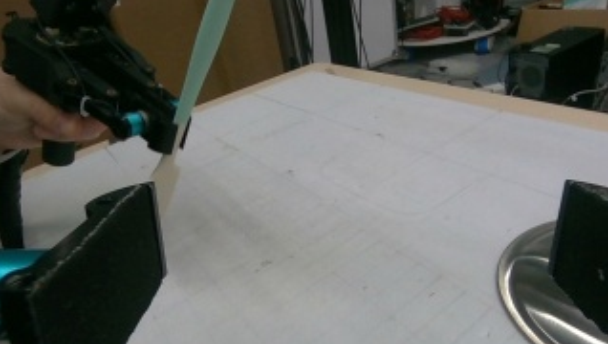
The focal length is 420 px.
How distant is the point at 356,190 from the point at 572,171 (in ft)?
0.620

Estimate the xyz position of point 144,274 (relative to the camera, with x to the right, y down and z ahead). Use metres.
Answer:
(-0.032, 0.020, 0.083)

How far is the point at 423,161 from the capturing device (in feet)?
1.377

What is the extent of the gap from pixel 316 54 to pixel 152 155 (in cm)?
161.3

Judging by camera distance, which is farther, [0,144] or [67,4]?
[0,144]

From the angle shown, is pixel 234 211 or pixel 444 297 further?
pixel 234 211

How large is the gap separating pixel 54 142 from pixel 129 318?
0.289m

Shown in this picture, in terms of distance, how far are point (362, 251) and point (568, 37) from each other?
5.984ft

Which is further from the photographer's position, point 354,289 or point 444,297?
point 354,289

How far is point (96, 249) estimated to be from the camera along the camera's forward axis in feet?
0.225

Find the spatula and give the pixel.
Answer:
[207,43]

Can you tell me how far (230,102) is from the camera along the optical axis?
720mm

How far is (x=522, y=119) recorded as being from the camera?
0.459m

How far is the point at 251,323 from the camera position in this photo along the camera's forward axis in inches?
10.75

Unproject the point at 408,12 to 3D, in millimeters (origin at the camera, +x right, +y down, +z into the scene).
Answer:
(802, -1227, 3199)

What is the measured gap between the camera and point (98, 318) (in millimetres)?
68

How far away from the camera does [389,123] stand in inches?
20.37

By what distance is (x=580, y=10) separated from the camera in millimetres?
2265
